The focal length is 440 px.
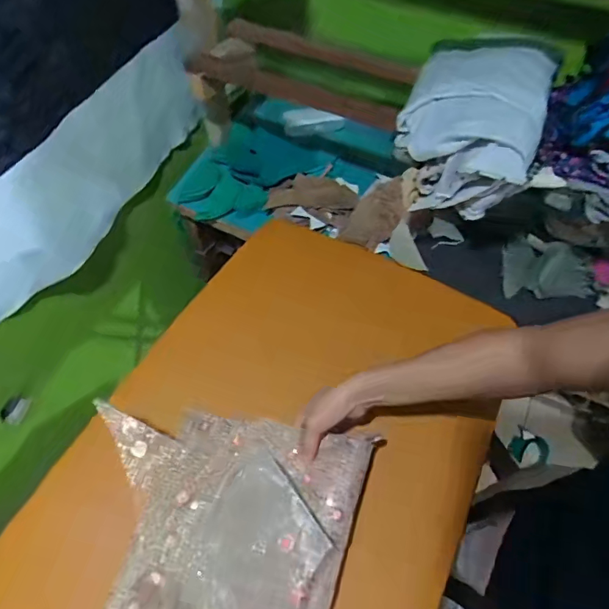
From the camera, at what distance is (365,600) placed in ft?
2.410

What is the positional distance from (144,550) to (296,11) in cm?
116.2

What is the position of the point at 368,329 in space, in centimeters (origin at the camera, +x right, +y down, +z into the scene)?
(11.1, 4.3, 76.9)

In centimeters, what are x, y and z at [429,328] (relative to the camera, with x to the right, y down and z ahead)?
(21.3, 4.1, 75.6)

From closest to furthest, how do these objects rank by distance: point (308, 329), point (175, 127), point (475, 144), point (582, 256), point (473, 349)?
point (473, 349) → point (475, 144) → point (308, 329) → point (582, 256) → point (175, 127)

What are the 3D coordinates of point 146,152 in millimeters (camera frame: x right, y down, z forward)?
(-345, -332, 970)

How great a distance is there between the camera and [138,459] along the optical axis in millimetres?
485

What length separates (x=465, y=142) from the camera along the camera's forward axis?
597 millimetres

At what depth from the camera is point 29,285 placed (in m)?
0.818

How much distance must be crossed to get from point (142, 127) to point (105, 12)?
0.204 metres

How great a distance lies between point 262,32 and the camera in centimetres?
89.4

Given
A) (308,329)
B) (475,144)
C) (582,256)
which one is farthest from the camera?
(582,256)

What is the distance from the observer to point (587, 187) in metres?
0.628

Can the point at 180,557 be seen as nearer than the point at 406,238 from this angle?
Yes

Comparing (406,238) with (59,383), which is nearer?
(406,238)

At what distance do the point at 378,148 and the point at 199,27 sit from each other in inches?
18.23

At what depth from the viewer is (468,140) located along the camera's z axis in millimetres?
595

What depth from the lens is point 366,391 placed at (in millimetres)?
501

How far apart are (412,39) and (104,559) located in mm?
1251

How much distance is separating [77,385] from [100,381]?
0.053 m

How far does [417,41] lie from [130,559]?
1172 mm

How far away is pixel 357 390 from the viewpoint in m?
0.504

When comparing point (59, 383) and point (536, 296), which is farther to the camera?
point (59, 383)
